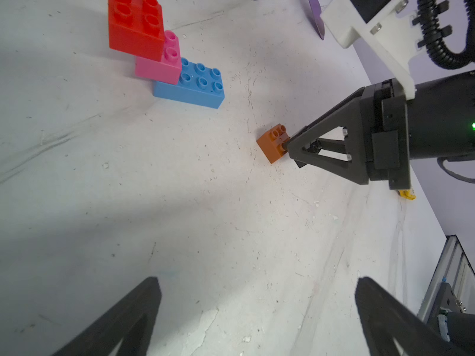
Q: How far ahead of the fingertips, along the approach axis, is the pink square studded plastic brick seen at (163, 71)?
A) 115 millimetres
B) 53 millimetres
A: A
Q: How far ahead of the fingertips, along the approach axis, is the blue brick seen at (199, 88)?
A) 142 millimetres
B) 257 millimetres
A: A
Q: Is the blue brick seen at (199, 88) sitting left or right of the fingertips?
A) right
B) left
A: B
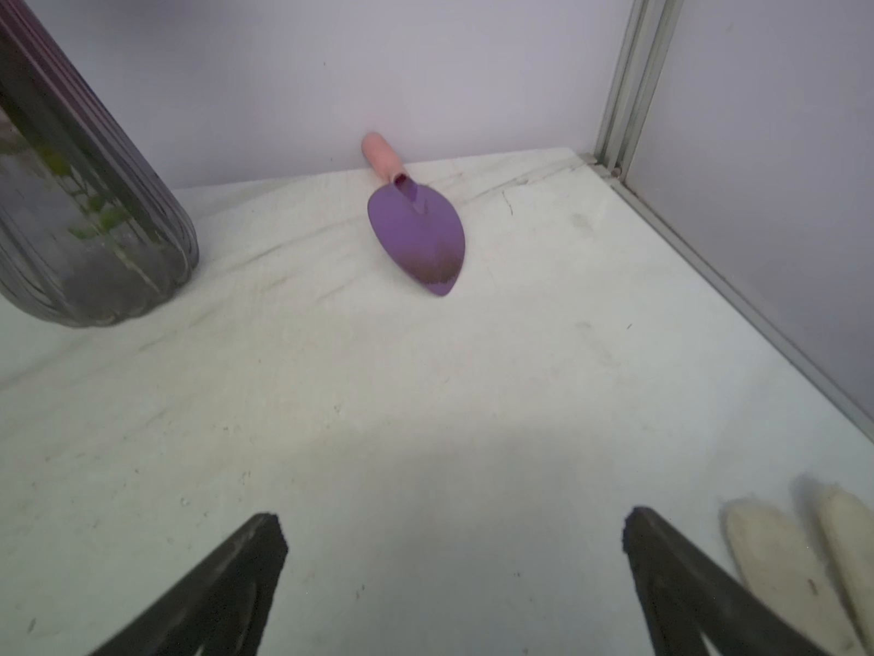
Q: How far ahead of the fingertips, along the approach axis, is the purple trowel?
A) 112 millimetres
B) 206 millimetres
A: B
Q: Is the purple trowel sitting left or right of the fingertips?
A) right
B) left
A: B
